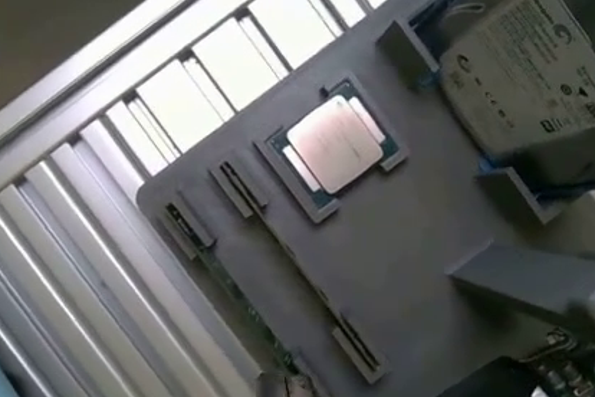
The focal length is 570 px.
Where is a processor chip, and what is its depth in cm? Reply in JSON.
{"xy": [334, 144], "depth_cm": 30.2}
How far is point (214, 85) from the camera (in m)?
0.326
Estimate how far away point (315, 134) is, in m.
0.302
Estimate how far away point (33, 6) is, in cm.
116.8
